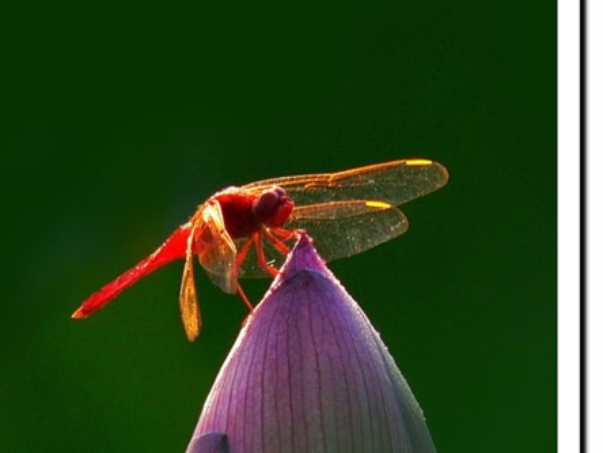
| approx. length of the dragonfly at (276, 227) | 8.2 centimeters |
